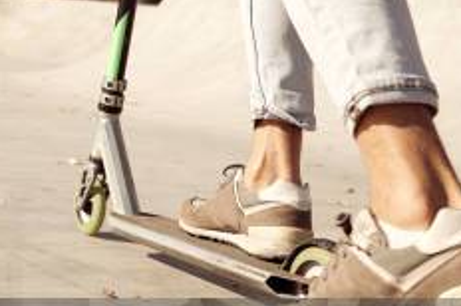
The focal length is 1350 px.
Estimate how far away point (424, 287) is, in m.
1.650
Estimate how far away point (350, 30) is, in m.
1.772
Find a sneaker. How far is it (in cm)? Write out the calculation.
Location: (251, 215)
Opposite edges: (179, 211), (308, 221)
Apparent span = √((308 − 179)² + (221 − 211)²) = 129 px
Physical span ≈ 21.2 cm
Distance from the camera = focal length × physical span / apparent span = 1350 × 21.2 / 129 = 221.9 cm
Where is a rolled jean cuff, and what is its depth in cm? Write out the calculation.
Location: (390, 96)
Opposite edges: (344, 110), (434, 86)
Apparent span = √((434 − 344)² + (110 − 86)²) = 93 px
Physical span ≈ 11.8 cm
Distance from the camera = focal length × physical span / apparent span = 1350 × 11.8 / 93 = 171.3 cm
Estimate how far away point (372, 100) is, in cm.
172.9
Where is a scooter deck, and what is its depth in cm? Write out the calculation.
Location: (207, 255)
Opposite edges: (108, 215), (305, 291)
Apparent span = √((305 − 108)² + (291 − 215)²) = 211 px
Physical span ≈ 34.3 cm
Distance from the camera = focal length × physical span / apparent span = 1350 × 34.3 / 211 = 219.5 cm
